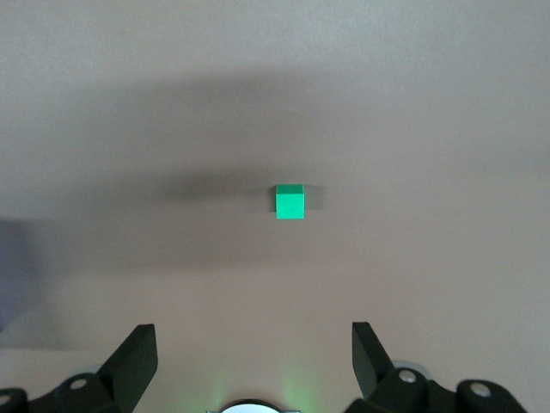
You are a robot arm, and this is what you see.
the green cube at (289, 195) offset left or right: right by 2.8 centimeters
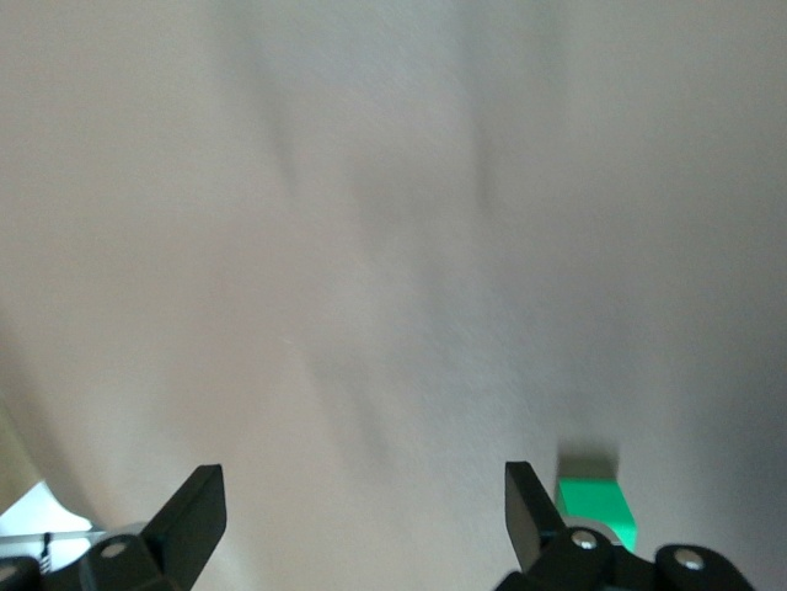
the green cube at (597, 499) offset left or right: right by 12.8 centimeters
